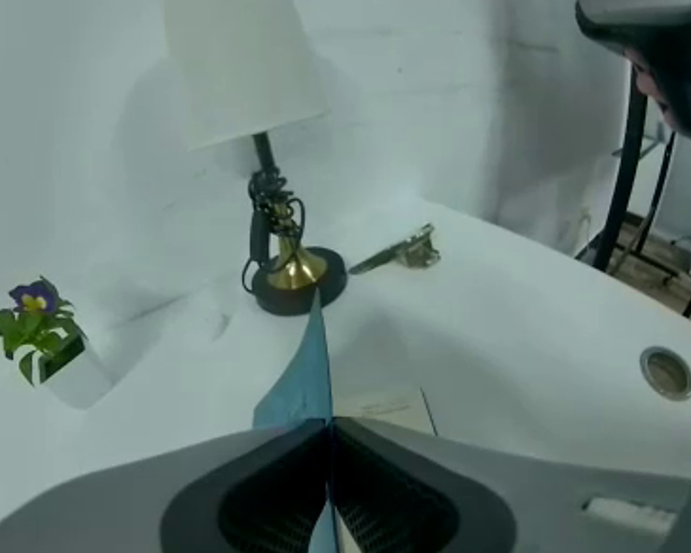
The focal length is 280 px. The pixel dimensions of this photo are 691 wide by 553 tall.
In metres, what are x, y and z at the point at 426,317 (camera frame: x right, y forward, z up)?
(0.092, 0.316, -0.046)

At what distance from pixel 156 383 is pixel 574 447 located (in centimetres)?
41.6

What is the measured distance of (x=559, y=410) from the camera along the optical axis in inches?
7.97

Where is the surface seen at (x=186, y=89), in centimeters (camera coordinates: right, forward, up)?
(-14.1, 20.6, 16.7)

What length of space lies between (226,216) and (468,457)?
417 millimetres

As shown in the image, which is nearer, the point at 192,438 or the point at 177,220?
the point at 192,438

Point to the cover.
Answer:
(300,383)

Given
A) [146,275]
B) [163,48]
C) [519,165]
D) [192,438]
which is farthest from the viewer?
[519,165]

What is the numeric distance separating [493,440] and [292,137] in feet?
1.455

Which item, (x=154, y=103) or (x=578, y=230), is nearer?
(x=154, y=103)

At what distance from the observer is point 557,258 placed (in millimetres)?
358

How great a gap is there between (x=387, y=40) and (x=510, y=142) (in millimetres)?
462

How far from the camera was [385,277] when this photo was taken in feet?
1.258

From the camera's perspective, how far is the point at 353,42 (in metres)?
0.377

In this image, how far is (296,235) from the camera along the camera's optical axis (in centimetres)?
34.9

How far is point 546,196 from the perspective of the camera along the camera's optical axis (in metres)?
0.895

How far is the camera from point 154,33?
9.65 inches

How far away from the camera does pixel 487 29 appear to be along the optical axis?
19.01 inches
